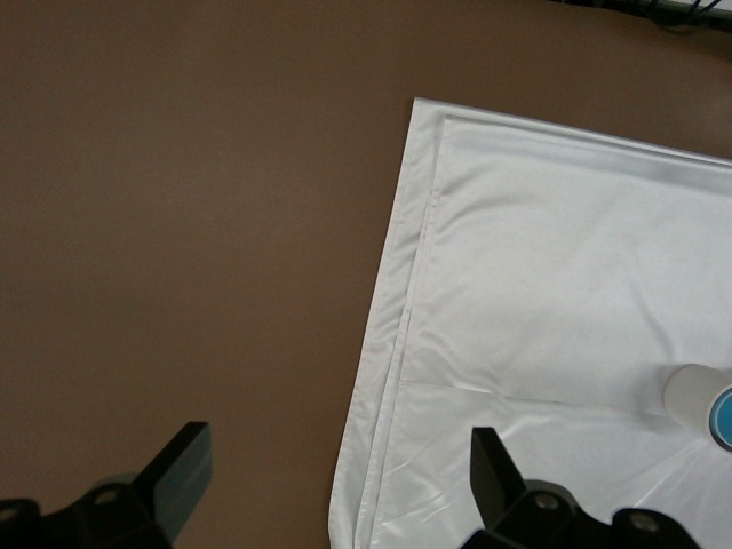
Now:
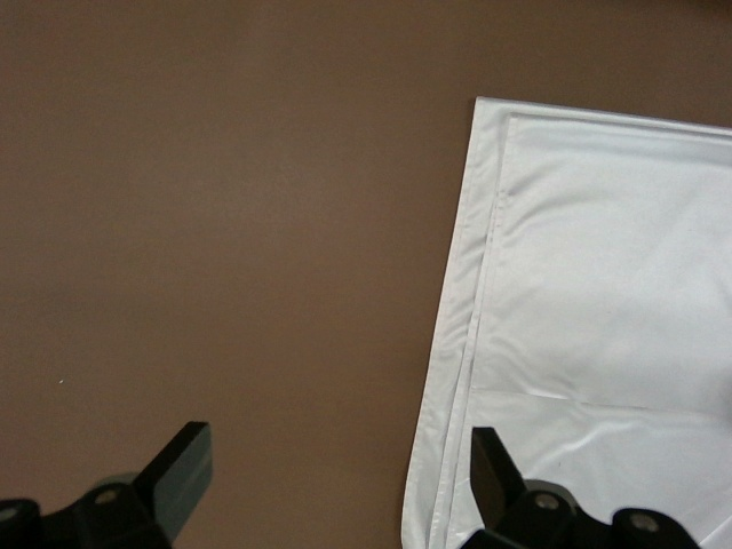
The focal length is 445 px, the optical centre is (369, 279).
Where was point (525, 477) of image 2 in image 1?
[450, 468]
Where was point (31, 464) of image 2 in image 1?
out of view
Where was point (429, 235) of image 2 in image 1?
[365, 229]
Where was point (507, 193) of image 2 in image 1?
[440, 192]
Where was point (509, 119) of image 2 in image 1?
[444, 121]
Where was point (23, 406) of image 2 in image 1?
out of view
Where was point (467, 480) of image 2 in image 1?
[395, 471]
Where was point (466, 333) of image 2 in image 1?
[397, 326]
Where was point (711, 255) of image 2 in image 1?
[627, 260]
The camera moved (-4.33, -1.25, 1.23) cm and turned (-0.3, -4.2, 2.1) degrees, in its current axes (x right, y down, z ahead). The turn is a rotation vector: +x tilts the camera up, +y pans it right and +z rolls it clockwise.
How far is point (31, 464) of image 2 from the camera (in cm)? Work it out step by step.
Match in image 1: out of view, so can't triangulate
Depth ~ 64.6 cm
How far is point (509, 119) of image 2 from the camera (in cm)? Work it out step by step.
Match in image 1: (444, 121)
Lens distortion: small
Without the rotation = (444, 121) rotated by (0.3, 4.2, -2.1) degrees = (472, 113)
Disparity in x = 472 - 509 = -37 px
Pixels from centre = 472 - 369 = 103 px
Depth = (focal length * move right - pixels from centre * move ahead) / disparity = (445 * (-4.33) - 103 * 1.23) / (-37) = (-1926.85 - 126.69) / (-37) = -2053.54 / (-37) = 55.5 cm
